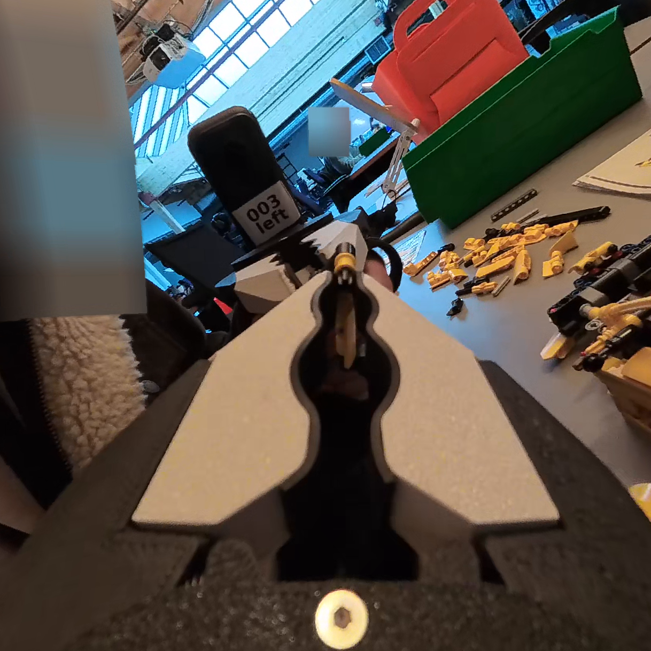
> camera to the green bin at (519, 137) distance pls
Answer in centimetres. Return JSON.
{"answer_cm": 51}
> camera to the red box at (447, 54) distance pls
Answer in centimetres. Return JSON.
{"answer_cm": 96}
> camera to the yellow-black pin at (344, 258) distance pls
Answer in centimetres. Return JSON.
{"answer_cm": 14}
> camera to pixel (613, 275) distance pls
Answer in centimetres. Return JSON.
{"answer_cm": 22}
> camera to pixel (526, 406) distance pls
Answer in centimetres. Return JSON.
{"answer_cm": 8}
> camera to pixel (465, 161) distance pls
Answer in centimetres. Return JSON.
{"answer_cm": 53}
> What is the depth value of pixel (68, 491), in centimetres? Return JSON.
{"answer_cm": 7}
